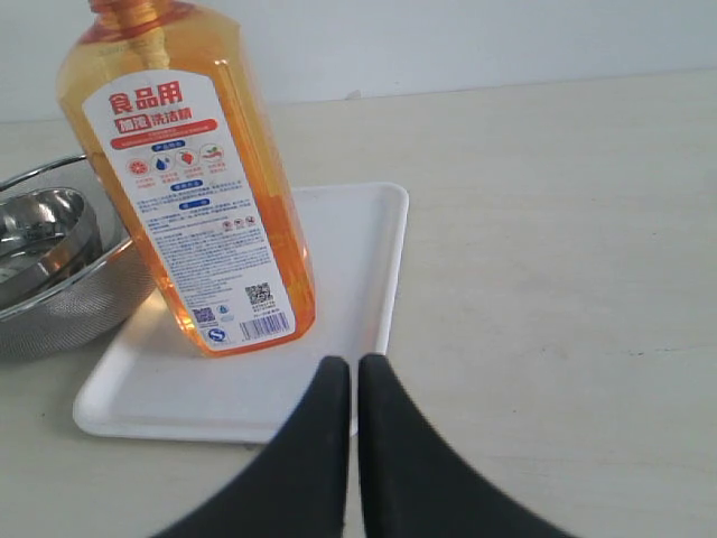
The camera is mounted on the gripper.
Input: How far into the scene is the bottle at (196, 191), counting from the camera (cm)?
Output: 27.9
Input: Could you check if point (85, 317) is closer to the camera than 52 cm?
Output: Yes
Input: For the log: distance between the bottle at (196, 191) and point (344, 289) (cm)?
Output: 15.1
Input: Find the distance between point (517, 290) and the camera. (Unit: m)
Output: 0.369
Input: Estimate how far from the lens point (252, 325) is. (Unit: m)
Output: 0.337
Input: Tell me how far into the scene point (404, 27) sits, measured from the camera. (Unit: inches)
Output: 24.5
